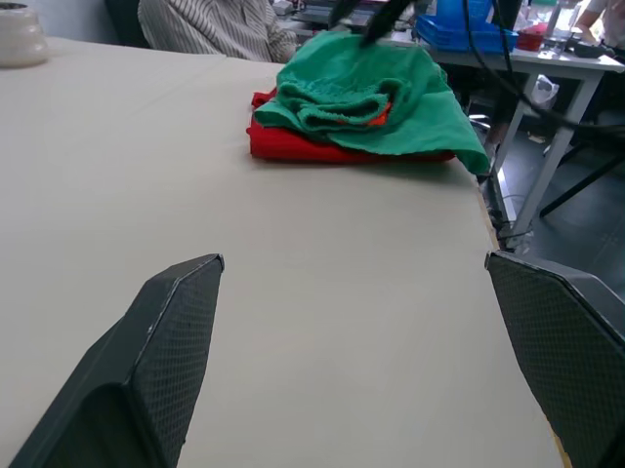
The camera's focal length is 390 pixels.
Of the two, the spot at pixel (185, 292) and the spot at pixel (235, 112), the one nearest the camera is the spot at pixel (185, 292).
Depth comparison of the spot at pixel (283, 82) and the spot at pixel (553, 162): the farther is the spot at pixel (553, 162).
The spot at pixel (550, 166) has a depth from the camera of 1125 millimetres.
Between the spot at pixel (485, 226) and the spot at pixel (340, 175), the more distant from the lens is the spot at pixel (340, 175).
